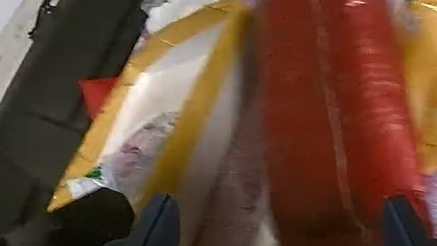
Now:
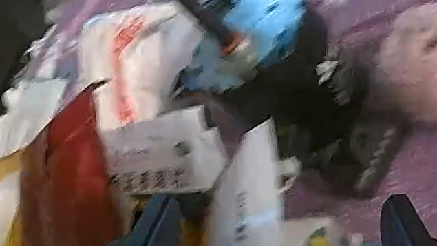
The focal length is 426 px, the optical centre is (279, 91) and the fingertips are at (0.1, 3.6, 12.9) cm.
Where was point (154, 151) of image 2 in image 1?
out of view
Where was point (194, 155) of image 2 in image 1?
out of view
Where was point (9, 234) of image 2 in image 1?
[200, 76]
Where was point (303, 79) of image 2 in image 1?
out of view
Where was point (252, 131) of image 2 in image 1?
out of view
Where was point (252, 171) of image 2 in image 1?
out of view
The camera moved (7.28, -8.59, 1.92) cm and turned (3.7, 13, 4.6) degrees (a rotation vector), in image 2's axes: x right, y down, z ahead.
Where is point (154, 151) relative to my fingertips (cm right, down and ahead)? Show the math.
Same point in image 1: out of view, so can't triangulate
Depth ≈ 16.1 cm
Right of the camera ≈ -4.9 cm
Down from the camera ≈ 2.4 cm
Offset = (right, down, depth) − fingertips = (-4.9, 2.4, 16.1) − (0.1, 3.6, 12.9) = (-5.0, -1.2, 3.2) cm
Between the fingers? no
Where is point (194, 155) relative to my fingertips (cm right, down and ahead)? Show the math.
Same point in image 1: out of view, so can't triangulate
Depth ≈ 14.8 cm
Right of the camera = (x − centre x) × depth ÷ focal length = (194 − 279) × 14.8 ÷ 426 = -3.0 cm
Down from the camera = (y − centre y) × depth ÷ focal length = (155 − 91) × 14.8 ÷ 426 = 2.2 cm
Offset = (right, down, depth) − fingertips = (-3.0, 2.2, 14.8) − (0.1, 3.6, 12.9) = (-3.1, -1.4, 1.9) cm
Between the fingers? no
